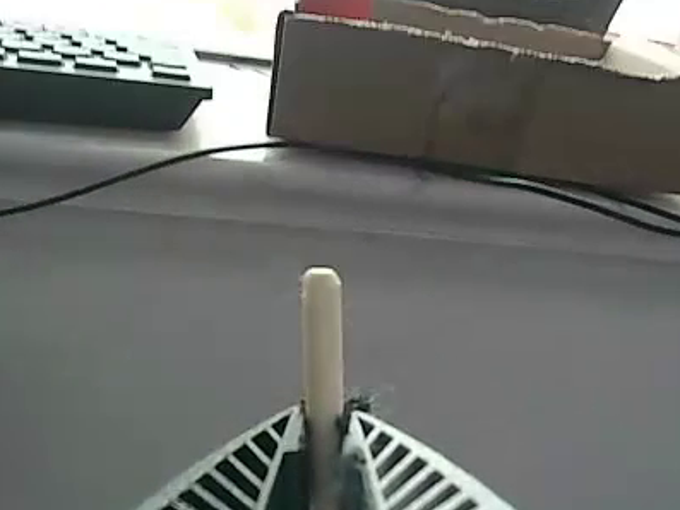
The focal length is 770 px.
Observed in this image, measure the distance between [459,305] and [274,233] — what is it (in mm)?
96

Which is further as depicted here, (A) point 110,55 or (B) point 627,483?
(B) point 627,483

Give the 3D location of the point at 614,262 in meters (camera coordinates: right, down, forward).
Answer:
(0.129, 0.004, 0.363)

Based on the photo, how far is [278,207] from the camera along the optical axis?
0.316m

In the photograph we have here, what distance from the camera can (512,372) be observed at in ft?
1.278

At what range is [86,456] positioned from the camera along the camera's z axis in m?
0.391

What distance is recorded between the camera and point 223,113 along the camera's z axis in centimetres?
35.0

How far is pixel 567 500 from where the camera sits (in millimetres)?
436

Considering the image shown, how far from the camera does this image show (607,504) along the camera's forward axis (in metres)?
0.441

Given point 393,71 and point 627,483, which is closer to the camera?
point 393,71

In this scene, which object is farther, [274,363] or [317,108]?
[274,363]

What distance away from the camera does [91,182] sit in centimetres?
30.3

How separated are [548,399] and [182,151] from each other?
0.747ft

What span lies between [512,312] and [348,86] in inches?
5.61

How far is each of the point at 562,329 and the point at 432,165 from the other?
119 mm

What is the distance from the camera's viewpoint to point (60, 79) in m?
0.296

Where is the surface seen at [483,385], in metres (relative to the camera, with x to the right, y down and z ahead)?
(0.074, 0.067, 0.393)
